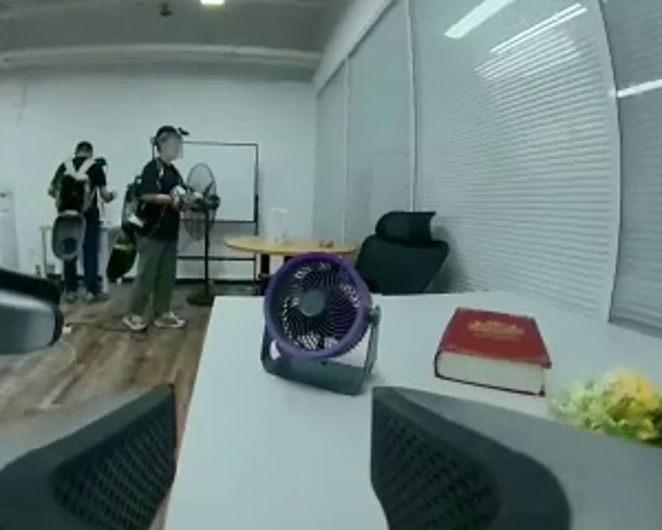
camera distance difference the spot at pixel (x=570, y=85) vs the fan seen at (x=316, y=310) (meters): 0.40
the spot at pixel (x=184, y=25) z distance from camera (meters): 3.12
the spot at pixel (x=51, y=43) → the fan seen at (x=316, y=310) length (meters): 4.91
range to the spot at pixel (x=29, y=20) (meters): 2.51
camera depth of the spot at pixel (x=27, y=188) (meters): 3.01
measured depth of the spot at pixel (x=7, y=191) (meters): 2.87
